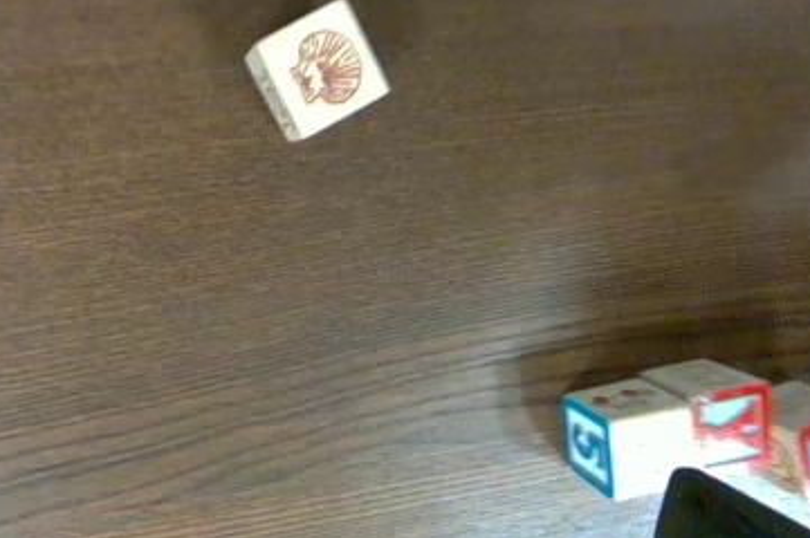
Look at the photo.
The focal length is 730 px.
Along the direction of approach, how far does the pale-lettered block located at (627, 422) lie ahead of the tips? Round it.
12 cm
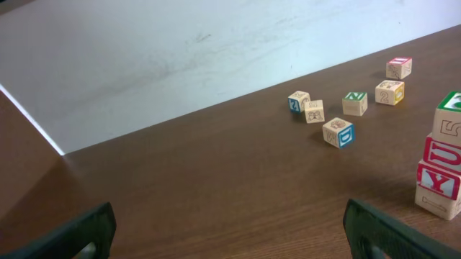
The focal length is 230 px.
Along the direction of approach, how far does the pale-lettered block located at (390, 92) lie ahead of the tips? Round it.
29 cm
